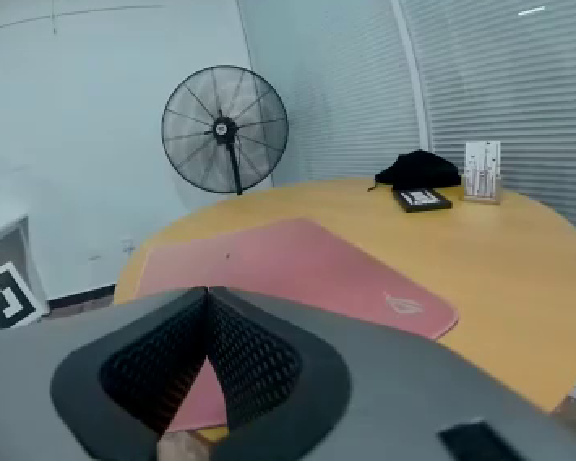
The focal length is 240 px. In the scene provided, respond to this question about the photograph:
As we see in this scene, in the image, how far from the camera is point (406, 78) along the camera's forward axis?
800 millimetres

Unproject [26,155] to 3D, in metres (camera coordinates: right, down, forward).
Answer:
(-1.520, -0.359, 0.877)

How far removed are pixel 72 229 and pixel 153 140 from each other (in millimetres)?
795

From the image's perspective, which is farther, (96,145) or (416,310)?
(96,145)

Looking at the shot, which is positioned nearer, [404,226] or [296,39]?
[404,226]

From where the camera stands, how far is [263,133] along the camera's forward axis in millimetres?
1289

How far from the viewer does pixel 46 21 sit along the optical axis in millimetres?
664

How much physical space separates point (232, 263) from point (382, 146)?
84.7 cm

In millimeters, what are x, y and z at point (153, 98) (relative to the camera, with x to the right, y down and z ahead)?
(-845, -837, 1254)

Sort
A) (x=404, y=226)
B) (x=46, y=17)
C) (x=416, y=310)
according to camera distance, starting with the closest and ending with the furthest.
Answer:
(x=416, y=310), (x=404, y=226), (x=46, y=17)

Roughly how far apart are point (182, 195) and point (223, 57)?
1.075 m

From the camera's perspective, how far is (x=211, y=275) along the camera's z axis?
0.421 metres

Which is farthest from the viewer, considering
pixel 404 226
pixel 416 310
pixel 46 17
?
pixel 46 17

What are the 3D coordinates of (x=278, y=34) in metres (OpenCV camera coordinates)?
(0.007, -1.081, 1.118)

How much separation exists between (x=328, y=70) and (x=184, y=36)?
43.36 inches

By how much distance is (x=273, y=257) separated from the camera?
0.468 metres

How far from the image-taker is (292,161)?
4.826 feet

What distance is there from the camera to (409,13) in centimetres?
65.7

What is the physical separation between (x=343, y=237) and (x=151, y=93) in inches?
58.88

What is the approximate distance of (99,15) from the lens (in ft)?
2.828

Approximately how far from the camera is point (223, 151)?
4.438 ft

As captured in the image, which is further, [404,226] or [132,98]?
[132,98]

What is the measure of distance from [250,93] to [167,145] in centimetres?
55.9
